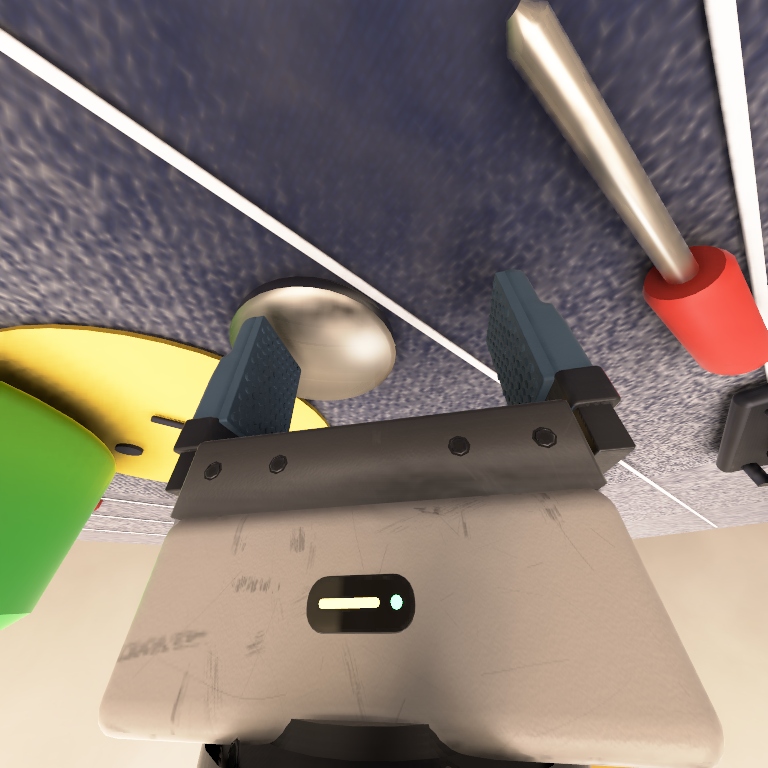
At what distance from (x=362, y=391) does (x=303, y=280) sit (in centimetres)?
8.0

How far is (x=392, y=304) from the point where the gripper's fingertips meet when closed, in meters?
0.018

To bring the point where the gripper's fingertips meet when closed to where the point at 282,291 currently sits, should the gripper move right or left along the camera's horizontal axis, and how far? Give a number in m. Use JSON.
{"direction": "left", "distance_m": 0.044}

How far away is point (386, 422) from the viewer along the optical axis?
0.228 feet

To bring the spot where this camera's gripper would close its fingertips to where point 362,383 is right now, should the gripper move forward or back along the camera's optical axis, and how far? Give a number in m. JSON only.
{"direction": "forward", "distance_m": 0.049}

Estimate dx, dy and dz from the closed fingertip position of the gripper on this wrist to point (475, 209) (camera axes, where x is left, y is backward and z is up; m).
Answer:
(-0.036, 0.021, 0.042)

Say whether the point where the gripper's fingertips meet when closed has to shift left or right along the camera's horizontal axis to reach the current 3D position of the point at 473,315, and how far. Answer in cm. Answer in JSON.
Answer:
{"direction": "right", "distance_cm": 4.8}

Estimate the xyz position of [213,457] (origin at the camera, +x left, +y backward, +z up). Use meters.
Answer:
(0.045, -0.073, -0.019)

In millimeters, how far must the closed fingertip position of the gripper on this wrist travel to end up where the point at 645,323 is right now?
149

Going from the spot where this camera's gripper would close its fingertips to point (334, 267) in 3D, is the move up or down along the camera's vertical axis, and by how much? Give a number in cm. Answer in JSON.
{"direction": "up", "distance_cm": 2.5}

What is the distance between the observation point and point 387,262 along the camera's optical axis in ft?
0.408

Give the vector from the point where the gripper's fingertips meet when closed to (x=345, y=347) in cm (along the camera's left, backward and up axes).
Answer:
(2.0, -2.3, -0.6)

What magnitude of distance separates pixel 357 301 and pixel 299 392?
8.1 centimetres

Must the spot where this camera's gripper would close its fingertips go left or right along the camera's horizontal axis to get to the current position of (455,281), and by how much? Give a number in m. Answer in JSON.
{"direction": "right", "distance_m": 0.035}

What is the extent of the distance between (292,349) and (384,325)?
0.170 ft

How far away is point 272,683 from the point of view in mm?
45

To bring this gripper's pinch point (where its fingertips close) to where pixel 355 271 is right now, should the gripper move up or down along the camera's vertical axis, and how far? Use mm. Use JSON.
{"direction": "up", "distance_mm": 26}

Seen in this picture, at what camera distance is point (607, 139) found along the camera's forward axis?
0.255 feet

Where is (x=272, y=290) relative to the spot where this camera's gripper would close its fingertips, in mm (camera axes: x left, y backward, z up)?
(48, 4, 16)

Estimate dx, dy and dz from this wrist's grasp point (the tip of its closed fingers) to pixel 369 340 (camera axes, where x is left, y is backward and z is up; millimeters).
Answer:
(7, -19, -2)
